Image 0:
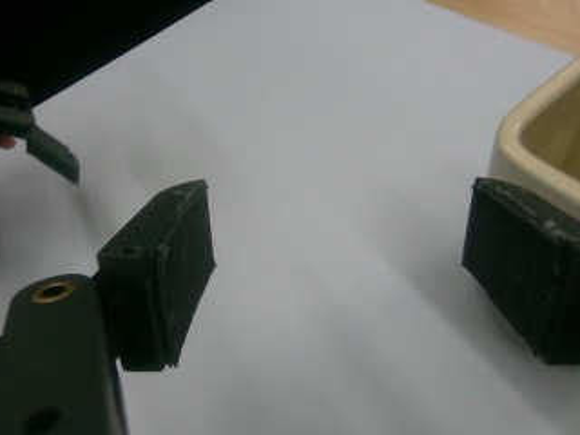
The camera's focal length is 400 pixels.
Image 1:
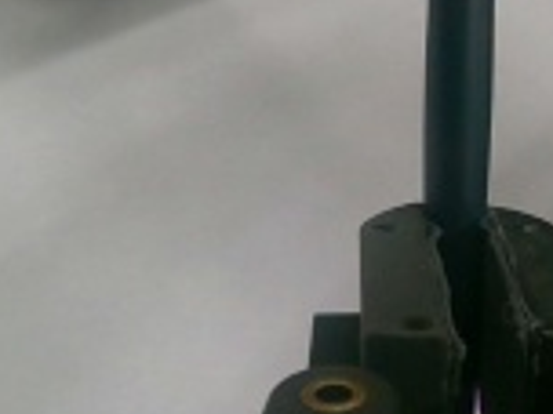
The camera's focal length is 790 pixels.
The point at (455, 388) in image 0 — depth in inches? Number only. 7.3
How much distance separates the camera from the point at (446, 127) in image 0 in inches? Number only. 10.9
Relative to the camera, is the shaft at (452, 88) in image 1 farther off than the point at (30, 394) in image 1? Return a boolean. false
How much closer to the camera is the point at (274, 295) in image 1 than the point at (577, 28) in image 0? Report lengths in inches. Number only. 3.8
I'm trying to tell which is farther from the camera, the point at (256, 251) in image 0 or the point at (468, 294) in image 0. point at (256, 251) in image 0
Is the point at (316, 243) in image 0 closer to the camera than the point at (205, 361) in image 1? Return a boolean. false
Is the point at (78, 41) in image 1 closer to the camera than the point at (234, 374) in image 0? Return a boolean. false
